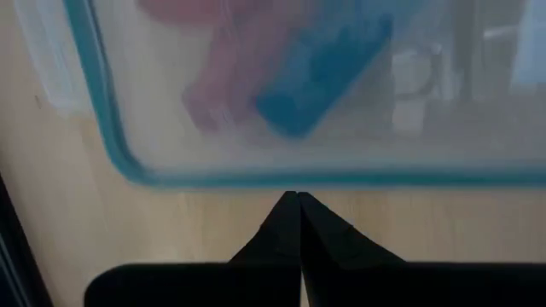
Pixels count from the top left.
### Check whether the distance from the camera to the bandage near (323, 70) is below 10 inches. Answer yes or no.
yes

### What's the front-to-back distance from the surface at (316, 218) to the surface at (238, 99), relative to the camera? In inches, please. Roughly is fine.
approximately 5 inches

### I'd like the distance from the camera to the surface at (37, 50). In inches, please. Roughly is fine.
approximately 10 inches

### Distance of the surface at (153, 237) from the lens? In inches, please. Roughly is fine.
approximately 11 inches

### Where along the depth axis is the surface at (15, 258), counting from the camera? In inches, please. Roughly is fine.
approximately 12 inches

